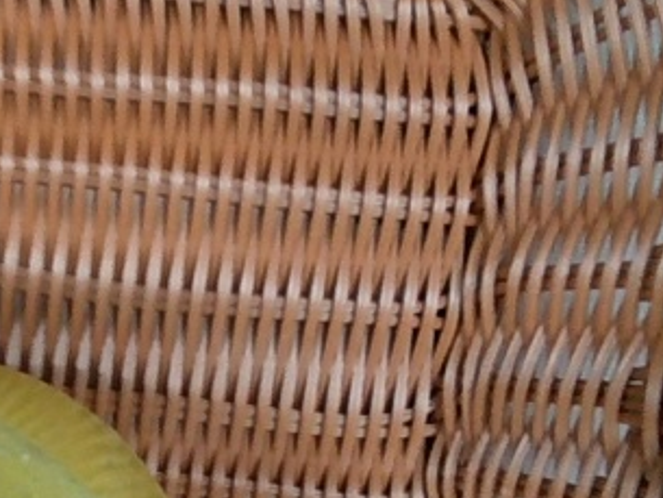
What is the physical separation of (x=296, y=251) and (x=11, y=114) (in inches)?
2.69

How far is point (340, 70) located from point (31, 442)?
108 millimetres

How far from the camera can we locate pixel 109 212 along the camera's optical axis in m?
0.181

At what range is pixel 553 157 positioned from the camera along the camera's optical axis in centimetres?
18.3

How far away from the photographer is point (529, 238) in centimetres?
18.4

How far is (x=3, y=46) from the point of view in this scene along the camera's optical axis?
17.6 cm

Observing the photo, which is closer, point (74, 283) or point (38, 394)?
point (38, 394)

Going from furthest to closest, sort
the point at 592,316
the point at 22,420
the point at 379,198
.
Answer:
the point at 379,198, the point at 592,316, the point at 22,420

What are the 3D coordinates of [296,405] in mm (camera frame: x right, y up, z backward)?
(-8, -36, -190)

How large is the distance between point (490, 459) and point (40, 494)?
10.6cm

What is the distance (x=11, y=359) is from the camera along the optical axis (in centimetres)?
17.7

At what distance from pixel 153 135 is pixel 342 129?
1.60 inches

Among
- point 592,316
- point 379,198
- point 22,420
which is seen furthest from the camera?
point 379,198

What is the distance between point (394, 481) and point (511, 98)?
3.49 inches

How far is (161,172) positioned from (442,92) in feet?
0.206

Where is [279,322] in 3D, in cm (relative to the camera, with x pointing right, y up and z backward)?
(-1.2, -1.7, -18.7)

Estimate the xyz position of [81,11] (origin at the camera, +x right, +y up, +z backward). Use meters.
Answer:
(-0.053, 0.050, -0.177)

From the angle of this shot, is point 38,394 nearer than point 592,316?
Yes

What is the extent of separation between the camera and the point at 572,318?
0.173m

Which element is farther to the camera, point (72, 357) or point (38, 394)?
point (72, 357)

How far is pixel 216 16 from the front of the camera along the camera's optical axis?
182 millimetres

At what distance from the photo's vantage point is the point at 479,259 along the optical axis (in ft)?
0.637

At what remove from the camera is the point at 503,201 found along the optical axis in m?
0.192
